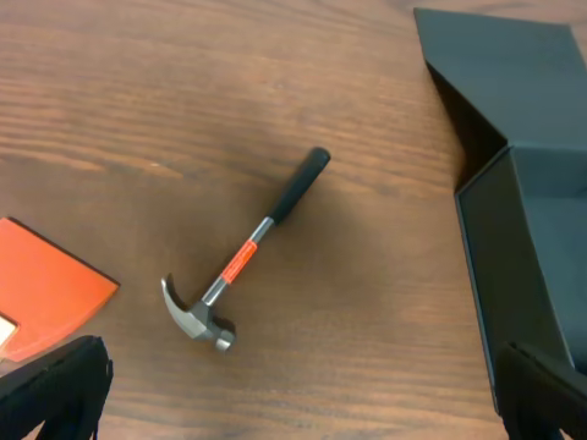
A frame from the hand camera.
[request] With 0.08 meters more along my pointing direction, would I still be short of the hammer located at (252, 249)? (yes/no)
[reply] yes
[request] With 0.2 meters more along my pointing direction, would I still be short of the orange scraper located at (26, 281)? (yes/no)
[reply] no
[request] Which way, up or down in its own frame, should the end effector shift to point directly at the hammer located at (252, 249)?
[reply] down
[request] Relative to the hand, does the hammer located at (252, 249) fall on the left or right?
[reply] left
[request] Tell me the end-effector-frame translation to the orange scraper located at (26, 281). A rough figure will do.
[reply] left by 0.19 meters; down by 0.08 meters; forward by 0.15 meters
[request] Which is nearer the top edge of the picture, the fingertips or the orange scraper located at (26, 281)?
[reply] the orange scraper located at (26, 281)
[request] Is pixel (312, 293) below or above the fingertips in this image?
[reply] above
